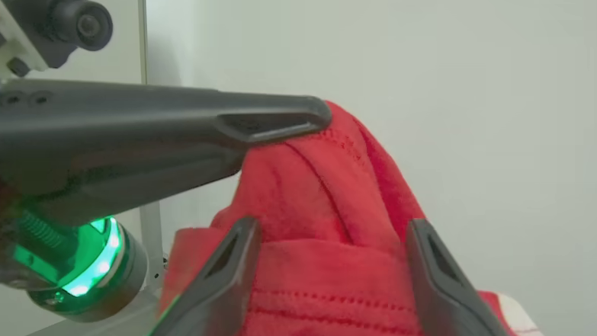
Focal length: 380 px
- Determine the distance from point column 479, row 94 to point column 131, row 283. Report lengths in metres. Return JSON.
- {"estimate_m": 0.550}
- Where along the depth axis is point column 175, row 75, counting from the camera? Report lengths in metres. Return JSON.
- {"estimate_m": 1.090}
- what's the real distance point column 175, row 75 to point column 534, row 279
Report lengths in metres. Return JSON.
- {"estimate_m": 0.990}
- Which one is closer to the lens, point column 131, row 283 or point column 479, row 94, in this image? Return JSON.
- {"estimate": "point column 131, row 283"}
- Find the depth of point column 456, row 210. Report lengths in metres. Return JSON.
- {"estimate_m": 0.602}
